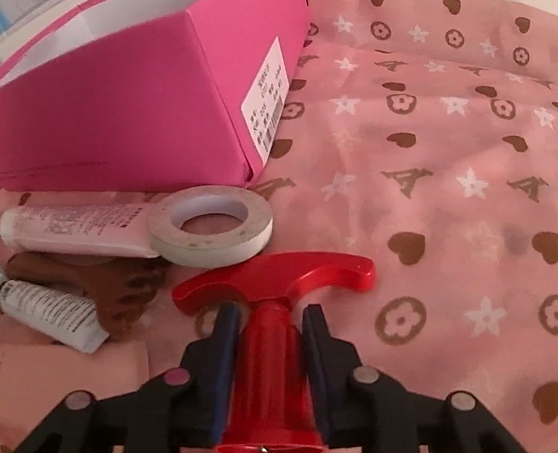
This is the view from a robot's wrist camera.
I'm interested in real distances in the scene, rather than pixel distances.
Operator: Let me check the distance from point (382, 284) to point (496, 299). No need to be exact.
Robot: 0.05 meters
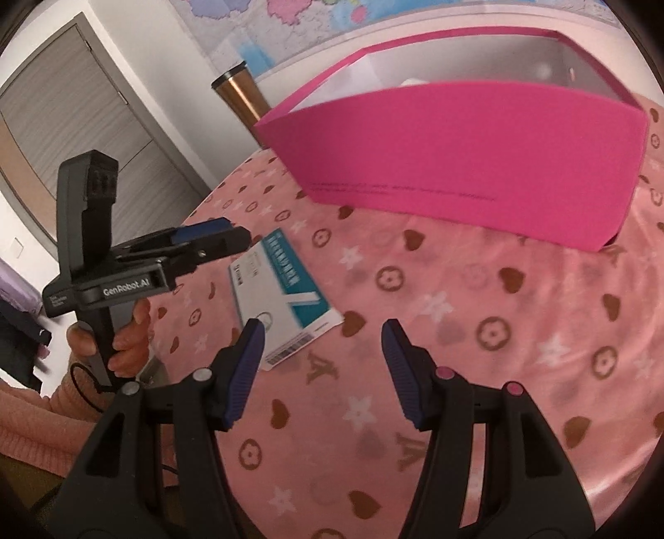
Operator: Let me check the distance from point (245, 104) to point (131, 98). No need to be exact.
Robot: 1.12 meters
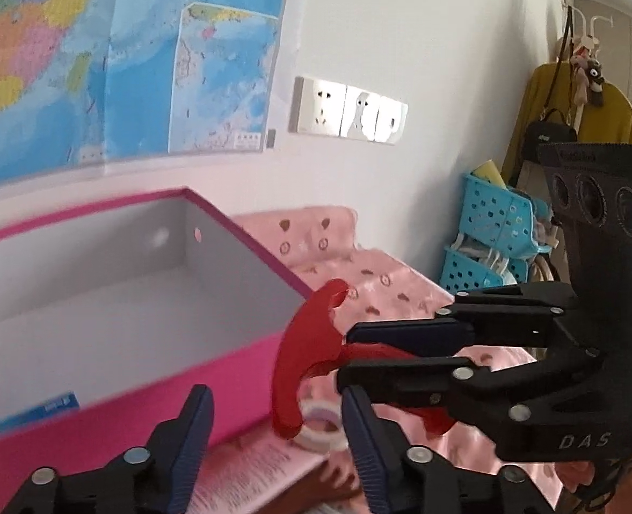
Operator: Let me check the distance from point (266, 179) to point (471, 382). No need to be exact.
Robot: 0.41 meters
